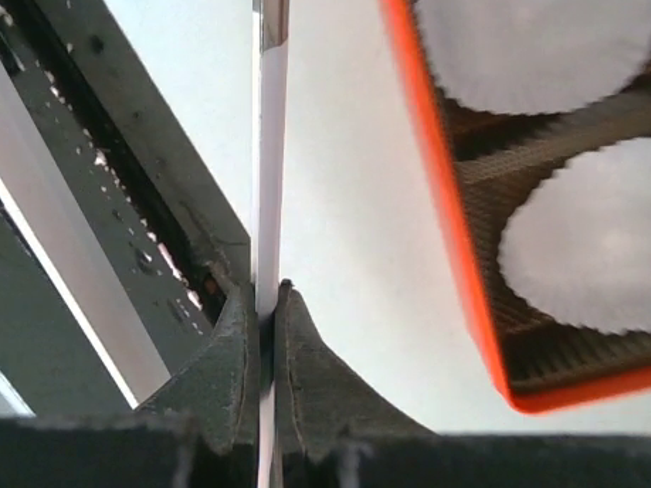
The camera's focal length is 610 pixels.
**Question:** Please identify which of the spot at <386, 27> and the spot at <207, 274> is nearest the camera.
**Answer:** the spot at <386, 27>

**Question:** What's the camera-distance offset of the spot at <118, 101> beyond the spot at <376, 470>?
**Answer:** 24.6 cm

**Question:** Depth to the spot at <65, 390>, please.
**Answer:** 32.1 cm

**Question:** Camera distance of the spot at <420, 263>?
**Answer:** 30.3 cm

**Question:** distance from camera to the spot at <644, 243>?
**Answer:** 28.8 cm

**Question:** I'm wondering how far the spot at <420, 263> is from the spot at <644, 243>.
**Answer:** 10.0 cm

